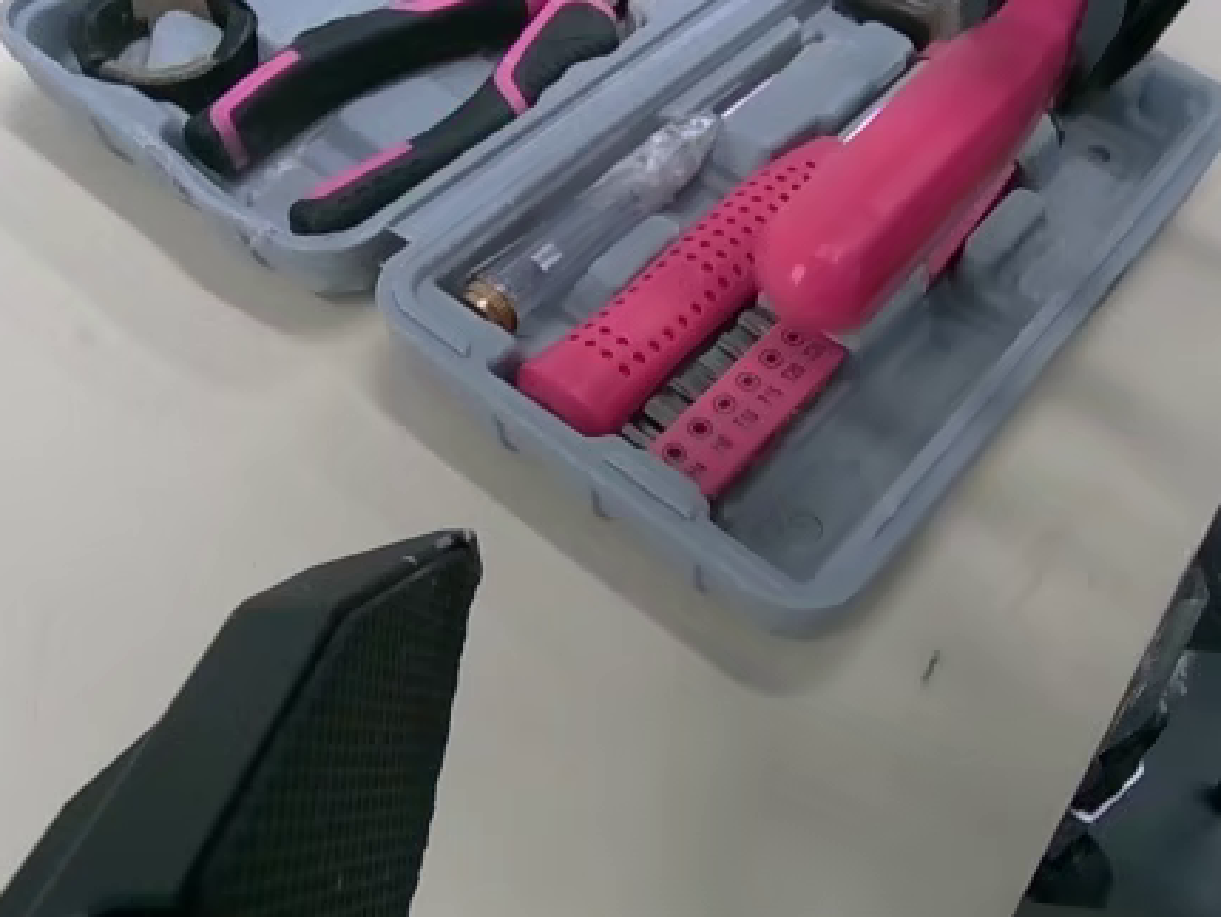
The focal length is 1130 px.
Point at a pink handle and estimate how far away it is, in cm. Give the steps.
Position in the image: (904, 188)
Edges: (889, 105), (988, 202)
Apparent size = sqrt((988 - 889)^2 + (202 - 105)^2) = 139 px
True size ≈ 2.3 cm
Distance from the camera = focal length * true size / apparent size = 1130 * 2.3 / 139 = 18.7 cm
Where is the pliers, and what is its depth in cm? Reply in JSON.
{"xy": [546, 9], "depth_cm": 27.9}
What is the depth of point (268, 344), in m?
0.240
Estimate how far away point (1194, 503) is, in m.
0.237
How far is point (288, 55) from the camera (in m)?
0.259
